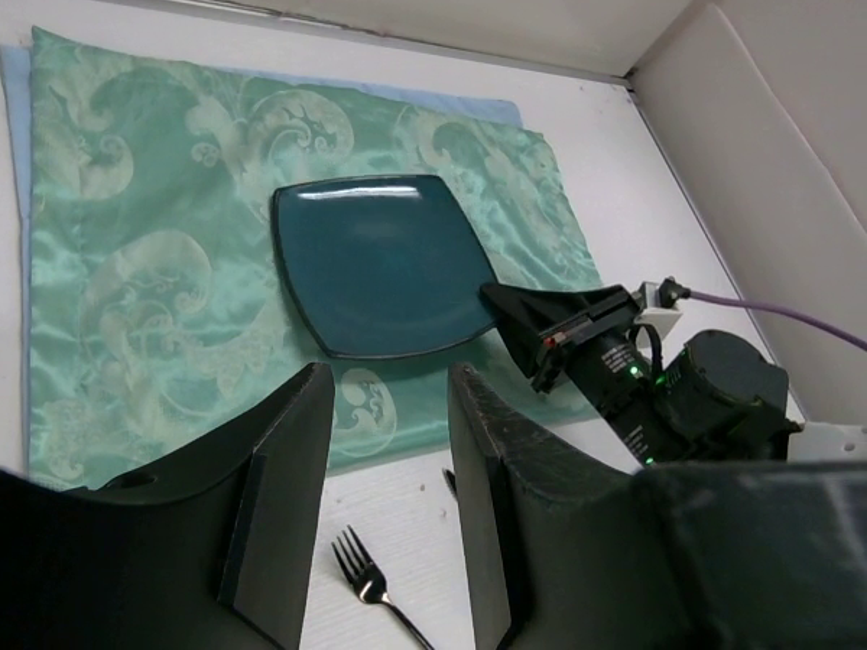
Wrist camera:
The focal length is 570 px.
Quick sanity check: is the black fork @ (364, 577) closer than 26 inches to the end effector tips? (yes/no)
yes

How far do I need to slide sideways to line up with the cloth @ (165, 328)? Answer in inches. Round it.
left: 7 inches

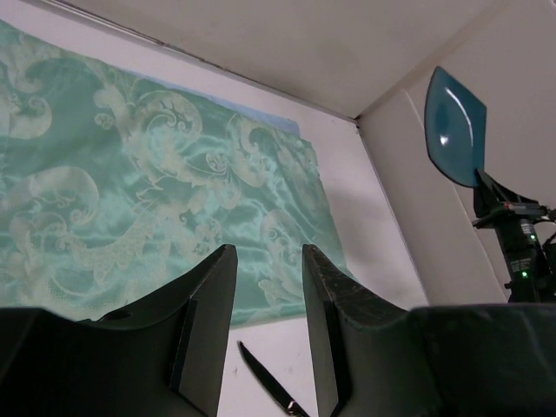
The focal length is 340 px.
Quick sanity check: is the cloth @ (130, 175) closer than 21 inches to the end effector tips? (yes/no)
yes

